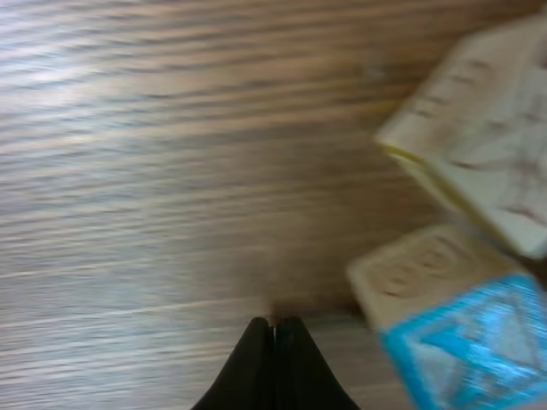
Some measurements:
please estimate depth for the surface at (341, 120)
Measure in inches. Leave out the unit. 3.5
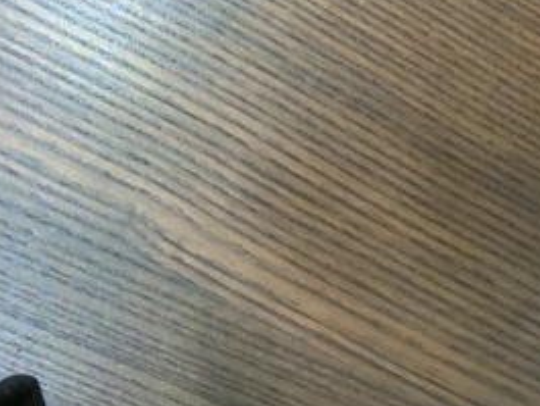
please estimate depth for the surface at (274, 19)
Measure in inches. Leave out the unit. 5.7
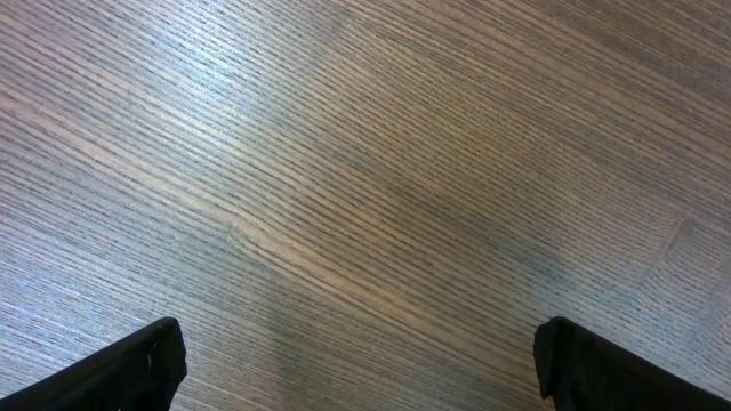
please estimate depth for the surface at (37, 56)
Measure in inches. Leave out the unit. 5.4
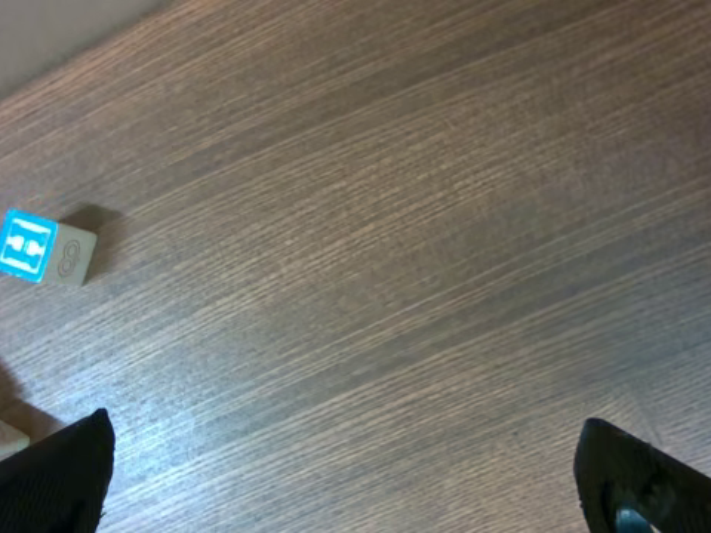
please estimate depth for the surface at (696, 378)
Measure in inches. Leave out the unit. 8.3
